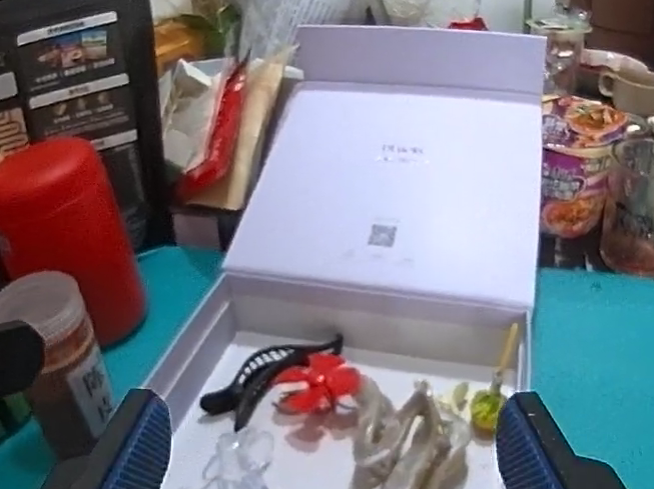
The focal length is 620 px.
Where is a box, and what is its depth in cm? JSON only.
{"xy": [388, 228], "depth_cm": 44.7}
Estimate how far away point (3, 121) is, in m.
0.458
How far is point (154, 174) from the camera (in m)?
0.531
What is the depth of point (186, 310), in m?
0.496
